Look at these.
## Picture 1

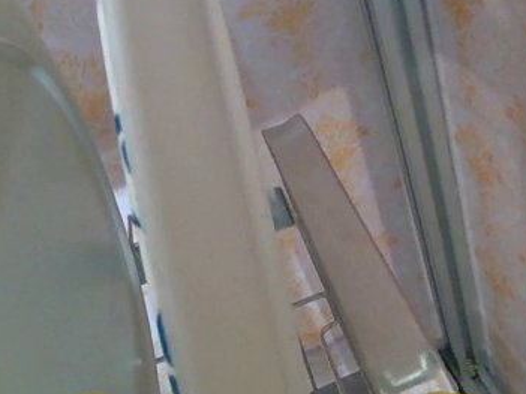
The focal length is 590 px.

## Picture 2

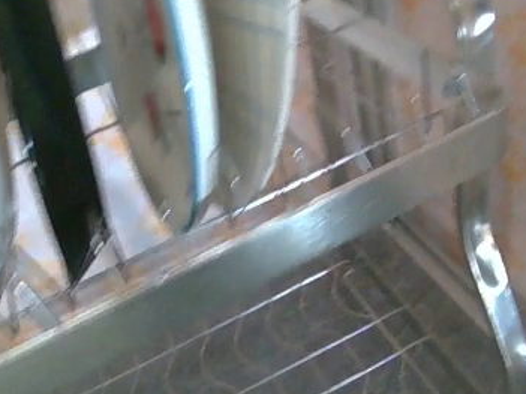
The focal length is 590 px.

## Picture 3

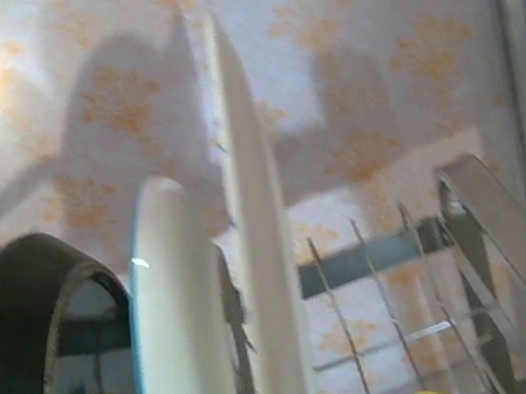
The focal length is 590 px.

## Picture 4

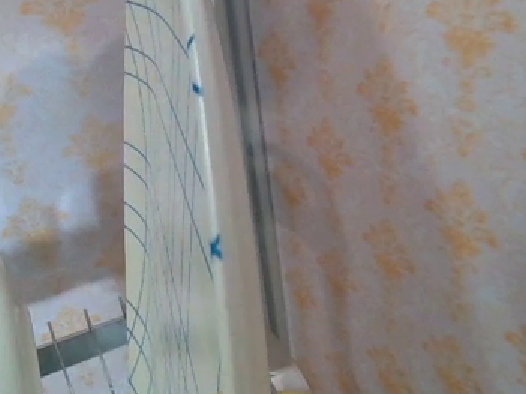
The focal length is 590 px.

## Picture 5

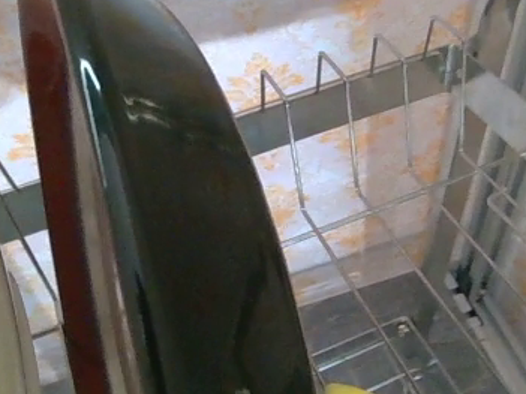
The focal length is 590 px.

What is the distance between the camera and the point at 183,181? 2.6 in
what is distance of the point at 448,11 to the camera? 15.6 in
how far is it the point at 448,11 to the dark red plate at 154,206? 15.0 in
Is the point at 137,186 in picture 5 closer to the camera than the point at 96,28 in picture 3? yes
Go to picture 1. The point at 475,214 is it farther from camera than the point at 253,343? yes
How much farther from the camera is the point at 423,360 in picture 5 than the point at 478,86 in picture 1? 6.9 in
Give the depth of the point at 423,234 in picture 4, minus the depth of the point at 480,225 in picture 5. -6.7 in
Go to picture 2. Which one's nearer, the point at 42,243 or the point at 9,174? the point at 9,174
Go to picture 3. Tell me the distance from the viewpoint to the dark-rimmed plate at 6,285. 8.5 in
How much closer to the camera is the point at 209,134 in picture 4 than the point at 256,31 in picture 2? 5.9 in
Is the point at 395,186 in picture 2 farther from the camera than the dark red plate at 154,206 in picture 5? yes
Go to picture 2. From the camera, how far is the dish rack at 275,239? 9.7 in
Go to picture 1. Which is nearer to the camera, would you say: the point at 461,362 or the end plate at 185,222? the end plate at 185,222
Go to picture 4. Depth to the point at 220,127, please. 2.7 in
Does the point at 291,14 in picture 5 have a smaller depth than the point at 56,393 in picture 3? no
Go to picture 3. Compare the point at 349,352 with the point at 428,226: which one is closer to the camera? the point at 428,226
